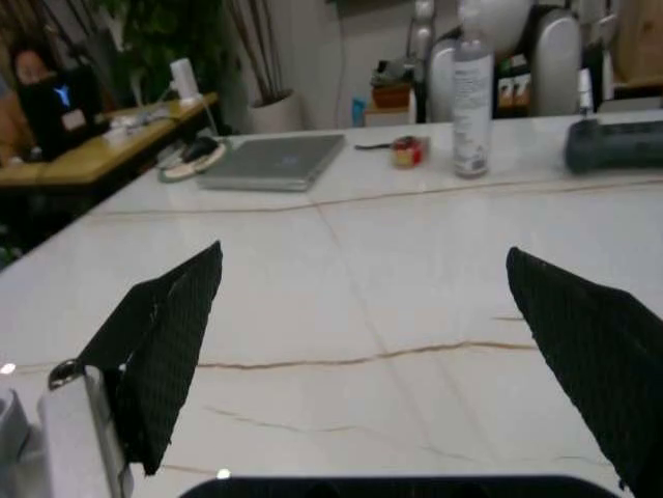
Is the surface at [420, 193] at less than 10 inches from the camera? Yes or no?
No

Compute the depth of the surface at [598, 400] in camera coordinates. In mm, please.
Approx. 81 millimetres

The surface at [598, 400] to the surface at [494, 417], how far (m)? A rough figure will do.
Approx. 0.22 metres

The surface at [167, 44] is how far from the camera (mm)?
Approx. 2411 millimetres

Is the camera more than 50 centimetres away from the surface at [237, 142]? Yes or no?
Yes

